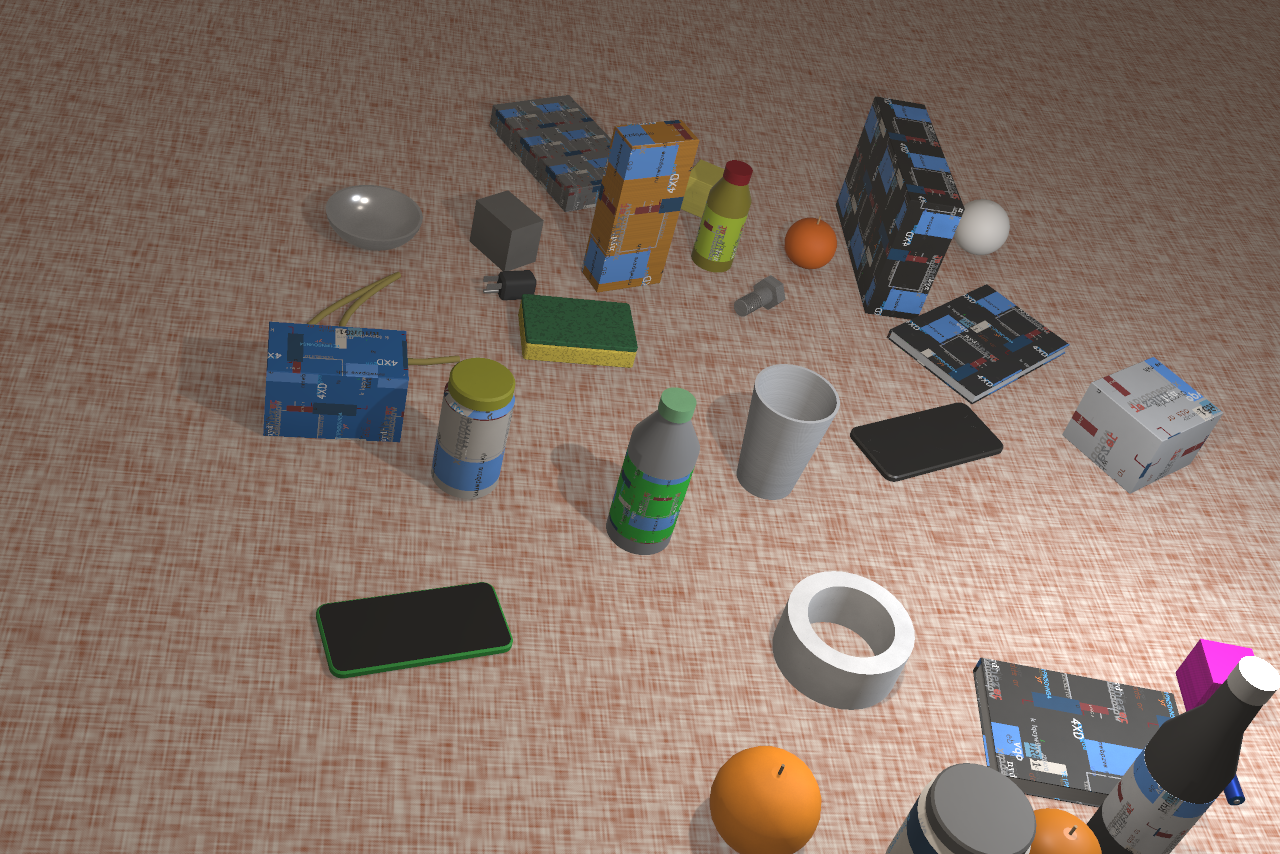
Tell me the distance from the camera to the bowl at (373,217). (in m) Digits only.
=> 1.55
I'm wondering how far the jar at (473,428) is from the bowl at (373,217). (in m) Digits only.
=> 0.43
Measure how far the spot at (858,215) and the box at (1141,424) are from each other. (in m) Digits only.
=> 0.42
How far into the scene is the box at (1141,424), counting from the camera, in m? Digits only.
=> 1.45
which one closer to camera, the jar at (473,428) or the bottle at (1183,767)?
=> bottle
